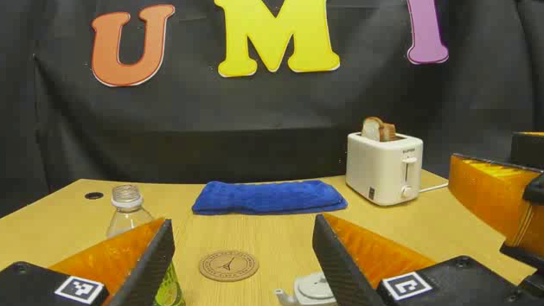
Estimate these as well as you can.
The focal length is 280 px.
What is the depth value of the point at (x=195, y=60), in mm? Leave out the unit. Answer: 682
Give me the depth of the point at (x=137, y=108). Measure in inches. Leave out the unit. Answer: 27.6
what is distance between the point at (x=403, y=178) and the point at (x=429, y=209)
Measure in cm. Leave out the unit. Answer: 9.9
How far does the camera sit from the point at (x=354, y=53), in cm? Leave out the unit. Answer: 66.2
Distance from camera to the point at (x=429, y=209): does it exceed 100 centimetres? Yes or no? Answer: no
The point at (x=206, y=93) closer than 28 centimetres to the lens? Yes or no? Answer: no
